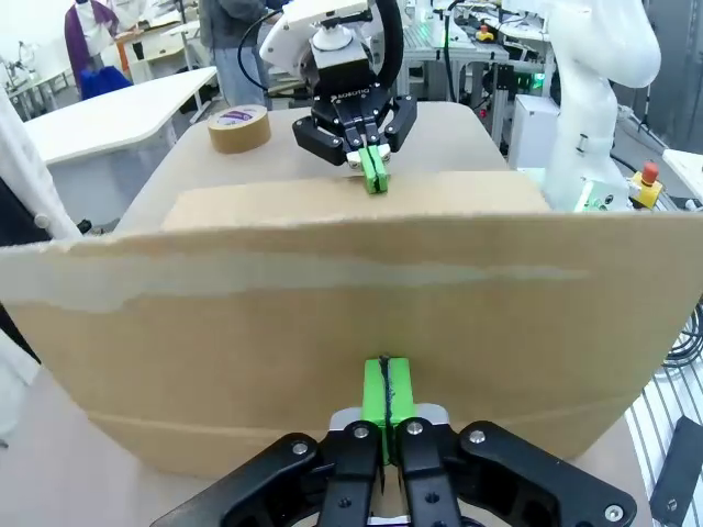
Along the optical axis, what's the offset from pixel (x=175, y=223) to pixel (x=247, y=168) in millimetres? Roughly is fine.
Around 280 mm.
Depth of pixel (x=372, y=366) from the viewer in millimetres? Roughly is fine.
Around 138 mm.
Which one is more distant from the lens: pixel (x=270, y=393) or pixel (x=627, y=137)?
Pixel (x=627, y=137).
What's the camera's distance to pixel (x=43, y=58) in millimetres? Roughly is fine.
Around 3040 mm.
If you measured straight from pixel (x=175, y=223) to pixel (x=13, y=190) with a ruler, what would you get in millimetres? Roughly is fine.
Around 346 mm.
